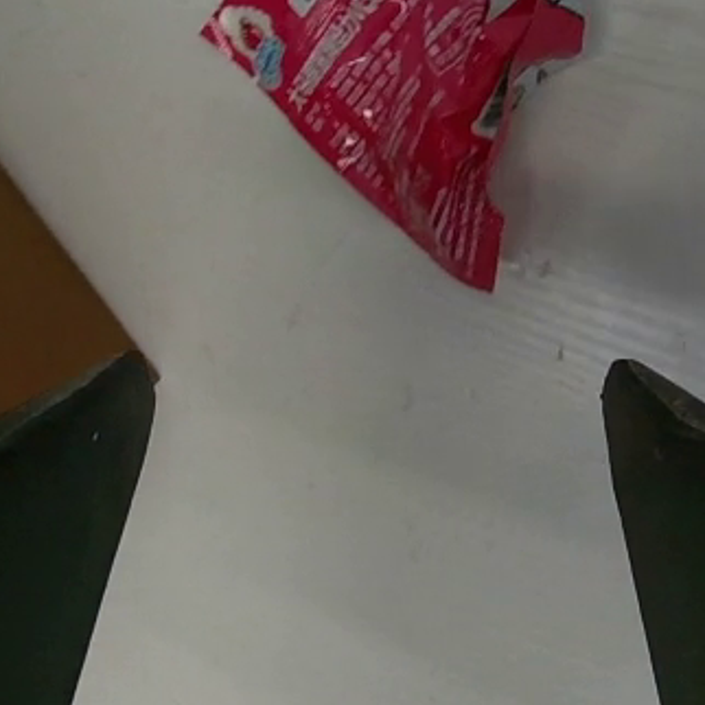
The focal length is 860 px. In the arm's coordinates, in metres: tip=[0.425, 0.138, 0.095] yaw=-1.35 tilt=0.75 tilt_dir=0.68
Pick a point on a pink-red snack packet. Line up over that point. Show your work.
Pink-red snack packet: at (384, 14)
Spot straight below the gripper: (505, 284)
Gap right in the picture ≈ -0.031 m
Gap up in the picture ≈ 0.066 m
Picture right, in the arm's axes = (cos(yaw), sin(yaw)) = (cos(-1.35), sin(-1.35)) = (0.219, -0.976)
Picture up, in the arm's axes = (-sin(yaw), cos(yaw)) = (0.976, 0.219)
Move = gap right × picture right + gap up × picture up = -0.031 × (0.219, -0.976) + 0.066 × (0.976, 0.219) = (0.058, 0.045) m
Goal = tip + move = (0.425, 0.138) + (0.058, 0.045) = (0.483, 0.183) m
Distance to move = √(0.058² + 0.045²) = 0.073 m
Lined up to begin with (within 0.02 m)? 0.073 ≥ 0.02, so no
